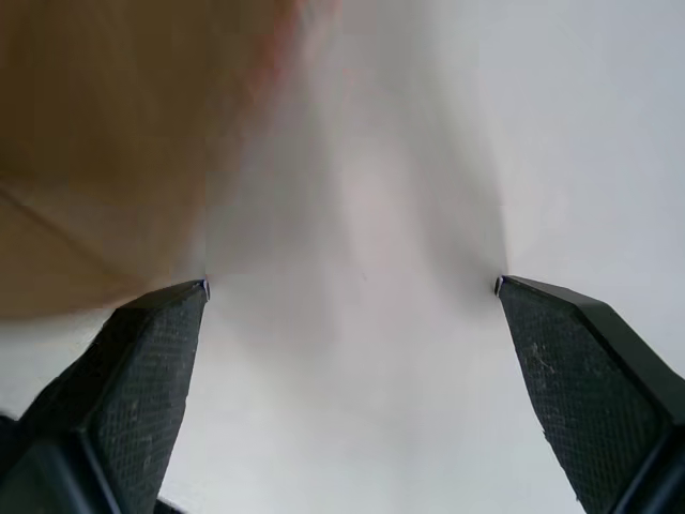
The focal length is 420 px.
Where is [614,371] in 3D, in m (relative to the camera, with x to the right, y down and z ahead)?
(0.042, 0.017, 0.062)

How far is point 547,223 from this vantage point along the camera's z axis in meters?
0.10

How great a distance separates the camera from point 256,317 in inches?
4.29

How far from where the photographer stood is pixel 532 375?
0.09 meters

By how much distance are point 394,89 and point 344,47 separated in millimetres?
14

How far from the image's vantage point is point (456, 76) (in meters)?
0.10

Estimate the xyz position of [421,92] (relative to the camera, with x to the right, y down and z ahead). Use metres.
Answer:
(0.020, -0.037, 0.096)

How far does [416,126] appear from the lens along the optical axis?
0.10 m

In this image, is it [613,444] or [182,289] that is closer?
[613,444]

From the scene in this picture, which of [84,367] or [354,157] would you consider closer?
[84,367]

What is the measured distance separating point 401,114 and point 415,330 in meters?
0.05

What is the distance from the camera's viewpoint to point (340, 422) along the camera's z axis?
115mm

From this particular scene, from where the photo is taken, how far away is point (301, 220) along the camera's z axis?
4.08 inches

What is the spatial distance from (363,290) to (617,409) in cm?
6.0

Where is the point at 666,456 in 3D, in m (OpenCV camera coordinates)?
(0.044, 0.027, 0.055)

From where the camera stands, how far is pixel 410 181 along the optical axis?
10.2 cm

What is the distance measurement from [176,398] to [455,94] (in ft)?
0.29

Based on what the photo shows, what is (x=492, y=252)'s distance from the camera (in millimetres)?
105
